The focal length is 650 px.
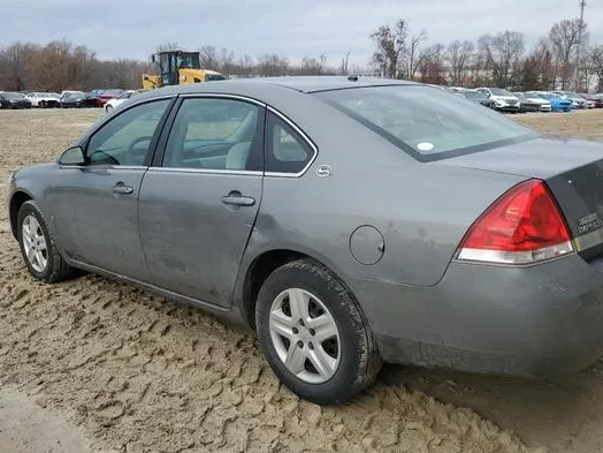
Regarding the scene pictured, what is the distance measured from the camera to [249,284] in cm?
331

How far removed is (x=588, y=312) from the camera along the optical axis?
247 centimetres

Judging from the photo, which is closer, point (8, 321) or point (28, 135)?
point (8, 321)

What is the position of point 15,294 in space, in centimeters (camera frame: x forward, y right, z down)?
(483, -212, 50)

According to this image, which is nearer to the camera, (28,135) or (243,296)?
(243,296)

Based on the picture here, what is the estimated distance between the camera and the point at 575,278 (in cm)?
245

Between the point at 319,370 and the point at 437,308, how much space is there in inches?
30.0

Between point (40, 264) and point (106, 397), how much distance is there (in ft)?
6.92

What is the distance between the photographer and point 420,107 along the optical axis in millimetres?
3504

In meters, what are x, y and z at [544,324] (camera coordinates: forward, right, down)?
(2.40, 0.91, 0.37)

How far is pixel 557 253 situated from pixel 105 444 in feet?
6.87

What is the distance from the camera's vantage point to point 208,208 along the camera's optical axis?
3385mm

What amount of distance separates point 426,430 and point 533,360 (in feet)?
2.22

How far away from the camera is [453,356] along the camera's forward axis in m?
2.62

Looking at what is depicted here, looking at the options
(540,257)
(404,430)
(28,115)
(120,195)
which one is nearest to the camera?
(540,257)

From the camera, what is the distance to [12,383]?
348 centimetres

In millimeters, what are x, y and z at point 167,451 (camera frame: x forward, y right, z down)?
(2821, -586, 980)

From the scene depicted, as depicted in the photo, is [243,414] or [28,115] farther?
[28,115]

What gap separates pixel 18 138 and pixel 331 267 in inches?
747

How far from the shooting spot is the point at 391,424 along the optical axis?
2954 mm

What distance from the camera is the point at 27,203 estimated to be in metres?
5.00

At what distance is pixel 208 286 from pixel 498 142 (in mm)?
1691

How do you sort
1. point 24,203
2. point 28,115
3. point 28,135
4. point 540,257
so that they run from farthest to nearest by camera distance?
point 28,115
point 28,135
point 24,203
point 540,257
